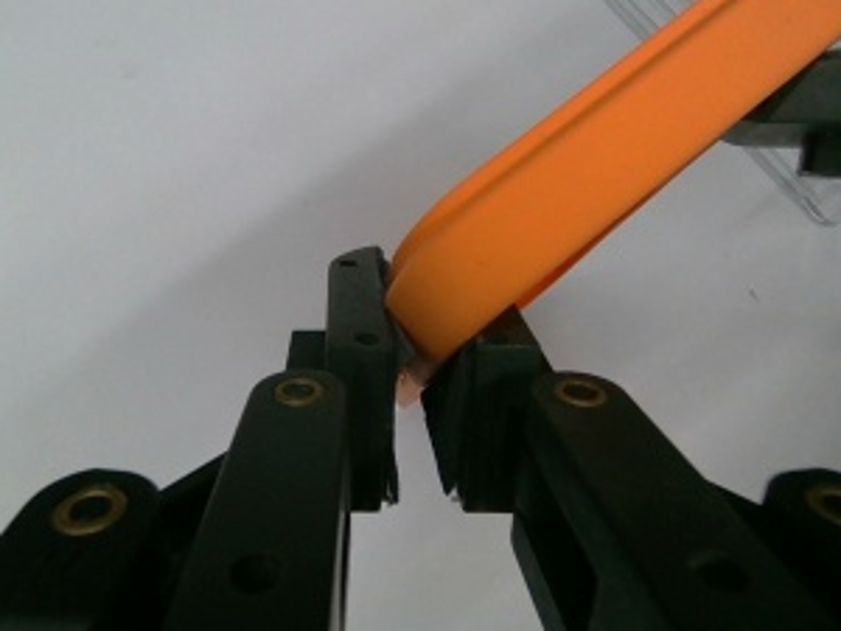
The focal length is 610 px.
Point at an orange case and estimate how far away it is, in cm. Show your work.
Location: (506, 234)
Opposite edges: (578, 96), (655, 189)
Apparent size = √((655 - 578)² + (189 - 96)²) = 121 px
Real size ≈ 1.8 cm
Distance = focal length × real size / apparent size = 610 × 1.8 / 121 = 9.1 cm
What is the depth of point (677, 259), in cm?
24.9
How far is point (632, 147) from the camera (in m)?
0.087
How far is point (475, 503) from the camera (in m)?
0.090
